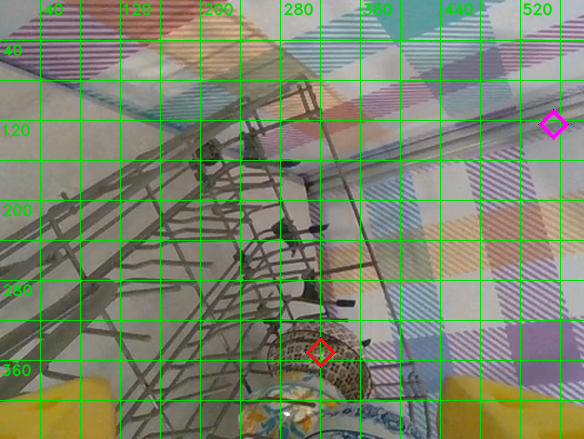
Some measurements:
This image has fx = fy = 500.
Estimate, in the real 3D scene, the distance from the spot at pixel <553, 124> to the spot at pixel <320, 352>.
Roughly 508 millimetres.

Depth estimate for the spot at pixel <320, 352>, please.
Roughly 515 millimetres.

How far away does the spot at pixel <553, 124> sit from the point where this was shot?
Maybe 751 millimetres.

